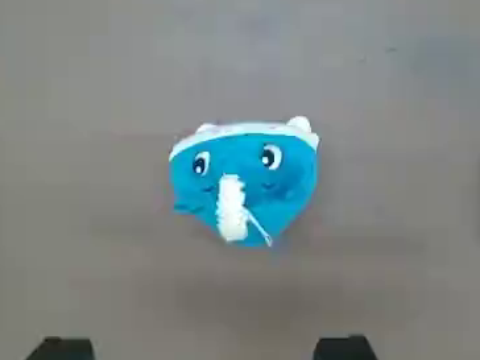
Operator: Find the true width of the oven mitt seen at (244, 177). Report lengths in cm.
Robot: 13.0 centimetres.
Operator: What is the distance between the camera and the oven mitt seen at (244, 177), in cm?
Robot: 43.1 centimetres.
